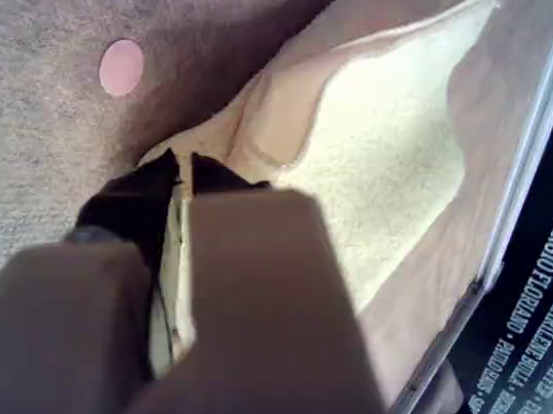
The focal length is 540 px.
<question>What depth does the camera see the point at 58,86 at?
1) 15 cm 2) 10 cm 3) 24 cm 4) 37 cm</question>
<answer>2</answer>
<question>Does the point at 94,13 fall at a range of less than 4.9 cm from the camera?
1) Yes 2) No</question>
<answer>2</answer>
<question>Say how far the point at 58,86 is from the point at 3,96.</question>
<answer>1 cm</answer>
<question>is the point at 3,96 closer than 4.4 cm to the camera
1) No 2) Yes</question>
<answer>1</answer>
